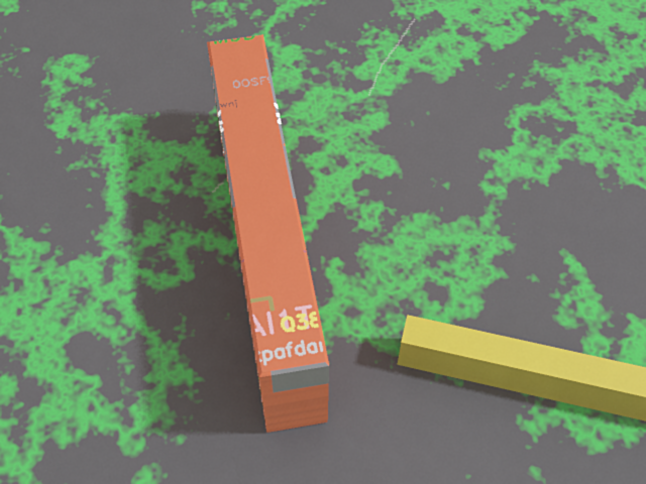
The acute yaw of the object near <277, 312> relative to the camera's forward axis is 11°.
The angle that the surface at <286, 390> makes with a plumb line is 0°.
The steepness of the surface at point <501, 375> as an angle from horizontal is 90°.
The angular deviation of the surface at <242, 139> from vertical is 90°.
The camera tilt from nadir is 31°.
